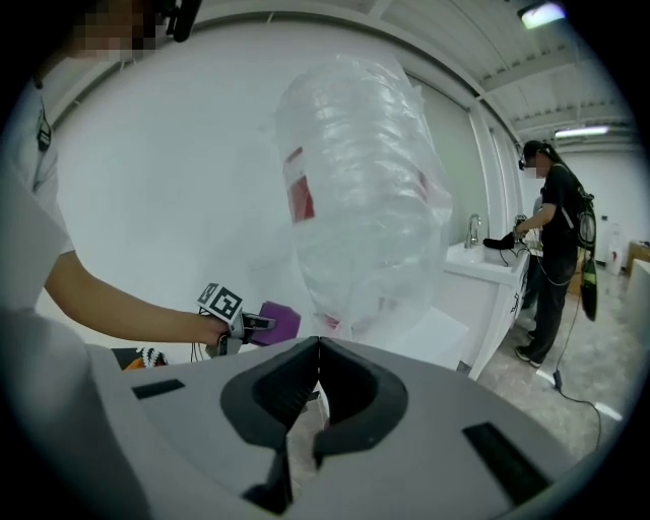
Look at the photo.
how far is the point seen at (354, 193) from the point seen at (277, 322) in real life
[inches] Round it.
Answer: 14 inches
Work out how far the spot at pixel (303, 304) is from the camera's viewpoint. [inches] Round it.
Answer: 26 inches
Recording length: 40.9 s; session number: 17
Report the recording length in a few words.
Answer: 40.9 s
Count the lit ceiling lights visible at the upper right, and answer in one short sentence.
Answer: There are two lit ceiling lights.
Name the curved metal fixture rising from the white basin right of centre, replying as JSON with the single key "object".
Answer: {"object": "faucet"}
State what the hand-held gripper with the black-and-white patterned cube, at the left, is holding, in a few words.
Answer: a flat purple object
